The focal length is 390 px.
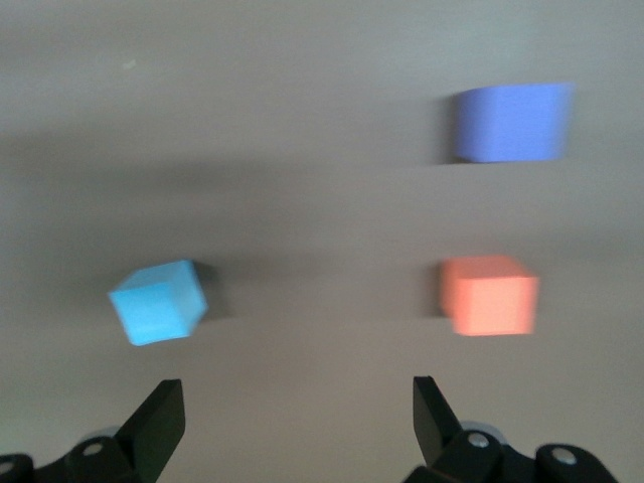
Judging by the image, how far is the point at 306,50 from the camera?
1.153 ft

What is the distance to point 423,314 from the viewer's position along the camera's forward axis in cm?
43.7

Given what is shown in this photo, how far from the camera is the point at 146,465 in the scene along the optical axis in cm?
11.9

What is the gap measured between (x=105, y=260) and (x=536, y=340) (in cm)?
49.5

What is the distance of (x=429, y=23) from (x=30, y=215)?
1.442ft

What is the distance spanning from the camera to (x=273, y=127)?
374 millimetres

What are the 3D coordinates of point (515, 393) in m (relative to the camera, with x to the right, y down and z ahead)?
(0.234, 0.184, 0.472)

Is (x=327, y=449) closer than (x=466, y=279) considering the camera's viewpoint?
No

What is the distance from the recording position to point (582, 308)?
17.03 inches

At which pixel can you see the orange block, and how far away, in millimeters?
[488,294], 365 millimeters

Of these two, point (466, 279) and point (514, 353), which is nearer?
point (466, 279)

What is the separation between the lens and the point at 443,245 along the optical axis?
1.344 ft

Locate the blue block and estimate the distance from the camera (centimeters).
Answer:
[158,300], 37.0 centimeters

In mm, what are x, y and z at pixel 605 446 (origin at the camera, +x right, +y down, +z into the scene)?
(361, 261, 496)

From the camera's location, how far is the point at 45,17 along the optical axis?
34.5 centimetres

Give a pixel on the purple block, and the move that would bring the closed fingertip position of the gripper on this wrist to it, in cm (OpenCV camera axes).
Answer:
(512, 121), offset (16.3, -15.8, 14.9)

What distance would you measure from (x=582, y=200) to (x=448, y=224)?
13.6 centimetres

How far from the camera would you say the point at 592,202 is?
393 mm

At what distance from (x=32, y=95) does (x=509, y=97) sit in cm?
42.9
